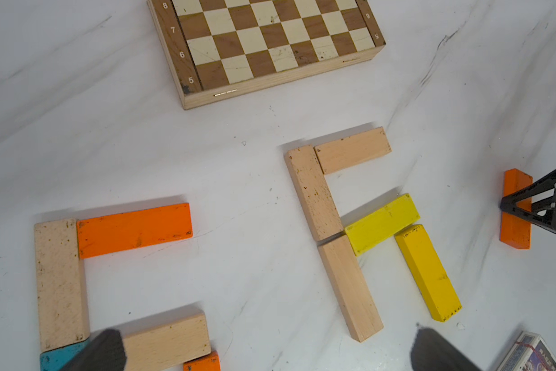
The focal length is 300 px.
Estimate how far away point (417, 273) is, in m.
0.32
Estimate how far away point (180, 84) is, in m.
0.28
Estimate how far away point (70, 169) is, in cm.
26.7
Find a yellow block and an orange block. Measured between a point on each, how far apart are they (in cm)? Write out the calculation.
Yellow block: pixel (413, 240), depth ≈ 32.3 cm
Orange block: pixel (109, 234), depth ≈ 25.1 cm
Offset in the image plane ≈ 28.5 cm
Depth offset = 32.3 − 25.1 = 7.2 cm
Straight-line distance = √(offset in the image plane² + depth offset²) = √(28.5² + 7.2²) = 29.4 cm
